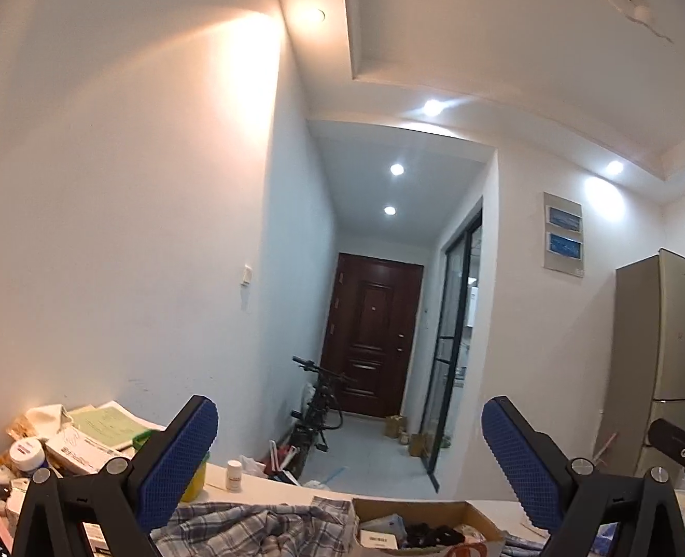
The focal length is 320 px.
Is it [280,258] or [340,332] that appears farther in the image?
[340,332]

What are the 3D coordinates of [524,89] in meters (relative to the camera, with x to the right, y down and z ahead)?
(1.043, -1.134, 1.404)

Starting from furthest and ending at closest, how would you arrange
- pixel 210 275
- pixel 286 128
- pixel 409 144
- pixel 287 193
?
1. pixel 409 144
2. pixel 287 193
3. pixel 286 128
4. pixel 210 275

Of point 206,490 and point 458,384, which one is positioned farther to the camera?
point 458,384

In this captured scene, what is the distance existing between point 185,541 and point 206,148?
3.472 feet

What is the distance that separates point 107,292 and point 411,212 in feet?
10.15

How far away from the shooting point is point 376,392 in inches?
160.71

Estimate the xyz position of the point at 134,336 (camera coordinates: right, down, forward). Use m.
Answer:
(-0.571, 0.145, 0.726)

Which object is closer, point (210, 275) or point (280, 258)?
point (210, 275)

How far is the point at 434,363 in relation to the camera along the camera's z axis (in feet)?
10.20

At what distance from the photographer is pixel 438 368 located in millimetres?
2901

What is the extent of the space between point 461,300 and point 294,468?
185.7cm

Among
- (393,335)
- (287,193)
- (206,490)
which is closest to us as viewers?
(206,490)

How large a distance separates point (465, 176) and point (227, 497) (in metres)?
2.50

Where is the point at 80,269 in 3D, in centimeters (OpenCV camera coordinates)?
(-57.0, -3.3, 51.9)

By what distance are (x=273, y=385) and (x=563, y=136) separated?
2625 mm

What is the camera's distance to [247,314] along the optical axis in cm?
154.6

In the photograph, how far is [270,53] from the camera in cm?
117.4

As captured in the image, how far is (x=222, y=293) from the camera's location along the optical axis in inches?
49.22

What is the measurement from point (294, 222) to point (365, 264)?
7.876 feet

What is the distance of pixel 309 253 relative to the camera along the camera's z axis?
108.24 inches

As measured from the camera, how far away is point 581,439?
1366mm

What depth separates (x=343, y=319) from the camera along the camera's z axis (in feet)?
14.19
